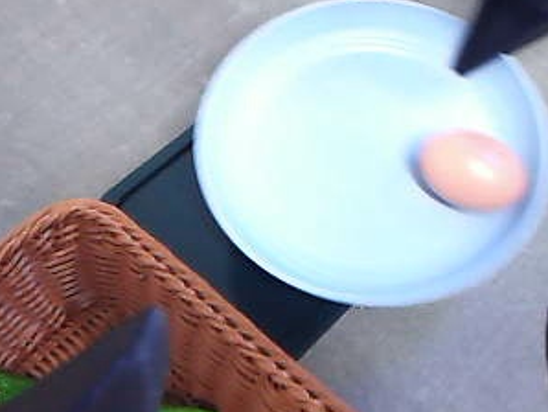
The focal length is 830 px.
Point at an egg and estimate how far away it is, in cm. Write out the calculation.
Location: (469, 170)
Endpoints: (419, 164), (527, 176)
Size in pixels = √((527 − 419)² + (176 − 164)²) = 109 px
Physical size ≈ 6.5 cm
Depth = focal length × physical size ÷ size in pixels = 830 × 6.5 ÷ 109 = 49.5 cm
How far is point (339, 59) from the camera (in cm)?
56.8
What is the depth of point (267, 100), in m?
0.552
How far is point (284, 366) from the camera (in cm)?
41.2
